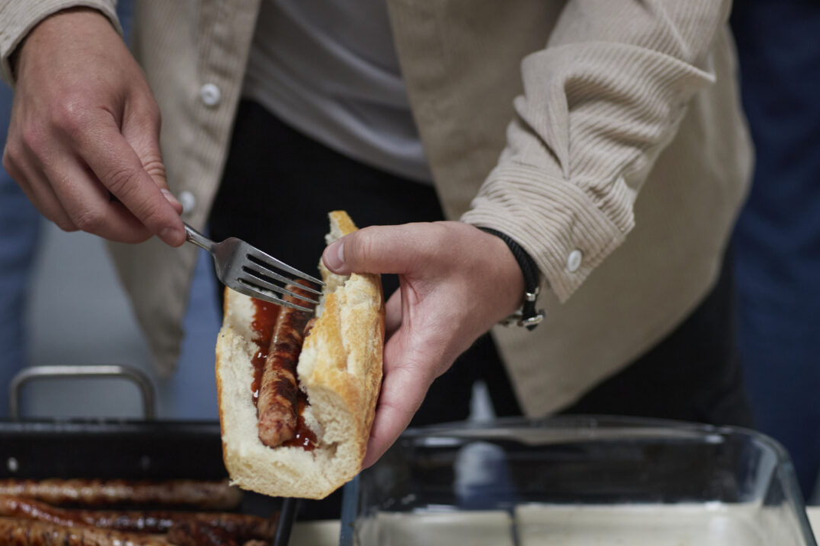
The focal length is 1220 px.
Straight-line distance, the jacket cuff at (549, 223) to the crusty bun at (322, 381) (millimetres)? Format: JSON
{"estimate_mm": 177}
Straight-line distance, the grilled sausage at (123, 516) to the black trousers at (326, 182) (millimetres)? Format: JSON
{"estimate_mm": 295}
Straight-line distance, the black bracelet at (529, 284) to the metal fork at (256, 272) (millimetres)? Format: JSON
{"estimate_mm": 164}
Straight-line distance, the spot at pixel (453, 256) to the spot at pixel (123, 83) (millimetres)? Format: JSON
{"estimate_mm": 227}
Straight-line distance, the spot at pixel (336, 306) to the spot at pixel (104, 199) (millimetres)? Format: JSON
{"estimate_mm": 150}
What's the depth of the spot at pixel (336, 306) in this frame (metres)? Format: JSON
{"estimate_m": 0.701}
